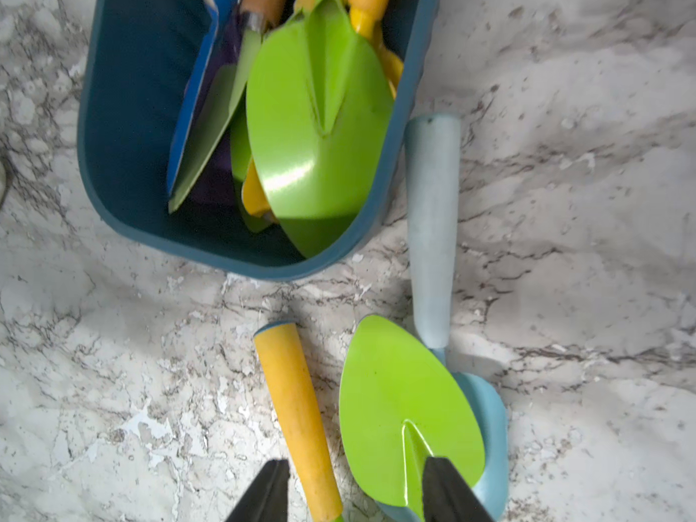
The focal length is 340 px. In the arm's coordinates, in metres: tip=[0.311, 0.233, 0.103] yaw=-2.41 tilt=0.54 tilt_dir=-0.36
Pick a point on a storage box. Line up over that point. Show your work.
Storage box: at (125, 123)
Going straight down, the gripper lands at: (391, 398)
Error right in the picture ≈ -0.141 m
Error up in the picture ≈ 0.136 m
Picture right, in the arm's axes = (cos(yaw), sin(yaw)) = (cos(-2.41), sin(-2.41)) = (-0.744, -0.668)
Picture up, in the arm's axes = (-sin(yaw), cos(yaw)) = (0.668, -0.744)
Move = error right × picture right + error up × picture up = -0.141 × (-0.744, -0.668) + 0.136 × (0.668, -0.744) = (0.196, -0.007) m
New position = tip + move = (0.311, 0.233) + (0.196, -0.007) = (0.507, 0.226) m
Length of the move = √(0.196² + (-0.007)²) = 0.196 m
Already lined up (within 0.02 m)? 0.196 ≥ 0.02, so no
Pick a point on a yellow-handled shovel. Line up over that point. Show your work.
Yellow-handled shovel: at (299, 418)
Going straight down, the gripper lands at: (391, 398)
Error right in the picture ≈ -0.050 m
Error up in the picture ≈ -0.013 m
Picture right, in the arm's axes = (cos(yaw), sin(yaw)) = (cos(-2.41), sin(-2.41)) = (-0.744, -0.668)
Picture up, in the arm's axes = (-sin(yaw), cos(yaw)) = (0.668, -0.744)
Move = error right × picture right + error up × picture up = -0.050 × (-0.744, -0.668) + (-0.013) × (0.668, -0.744) = (0.029, 0.043) m
New position = tip + move = (0.311, 0.233) + (0.029, 0.043) = (0.340, 0.276) m
Length of the move = √(0.029² + 0.043²) = 0.052 m
Already lined up (within 0.02 m)? 0.052 ≥ 0.02, so no
